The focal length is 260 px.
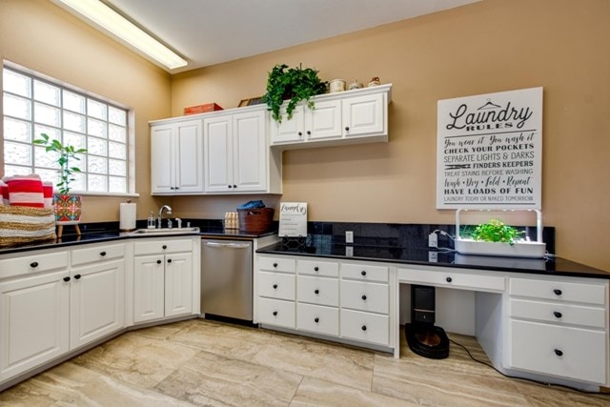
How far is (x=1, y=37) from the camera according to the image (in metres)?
2.06

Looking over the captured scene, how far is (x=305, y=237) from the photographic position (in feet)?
9.16

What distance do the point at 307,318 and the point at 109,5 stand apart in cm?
339

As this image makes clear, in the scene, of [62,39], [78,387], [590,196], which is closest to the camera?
[78,387]

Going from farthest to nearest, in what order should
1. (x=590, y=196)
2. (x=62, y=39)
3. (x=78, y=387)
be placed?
(x=62, y=39) > (x=590, y=196) > (x=78, y=387)

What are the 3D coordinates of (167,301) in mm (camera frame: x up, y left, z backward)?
(-988, 1386, -2570)

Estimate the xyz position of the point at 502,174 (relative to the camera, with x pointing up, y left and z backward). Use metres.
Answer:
(0.25, -1.75, -2.26)

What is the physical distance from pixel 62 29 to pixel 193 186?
1875 mm

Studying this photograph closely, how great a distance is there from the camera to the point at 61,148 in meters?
2.32

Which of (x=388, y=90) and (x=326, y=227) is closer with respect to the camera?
(x=388, y=90)

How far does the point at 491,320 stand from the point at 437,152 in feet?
4.87

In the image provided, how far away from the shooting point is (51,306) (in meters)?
1.85

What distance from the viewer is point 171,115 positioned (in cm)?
364

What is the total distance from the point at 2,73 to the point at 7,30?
362 mm

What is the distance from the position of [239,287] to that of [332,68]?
2.53m

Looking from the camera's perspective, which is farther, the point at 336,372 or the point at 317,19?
the point at 317,19

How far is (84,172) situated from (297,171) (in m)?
2.31

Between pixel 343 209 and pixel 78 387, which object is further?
pixel 343 209

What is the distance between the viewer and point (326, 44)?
2855 millimetres

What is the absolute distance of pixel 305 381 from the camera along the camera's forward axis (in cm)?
177

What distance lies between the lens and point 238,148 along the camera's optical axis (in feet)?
9.45

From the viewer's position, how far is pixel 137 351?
2.14 metres

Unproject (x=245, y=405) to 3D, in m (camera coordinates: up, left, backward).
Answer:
(-1.24, 0.37, -1.57)
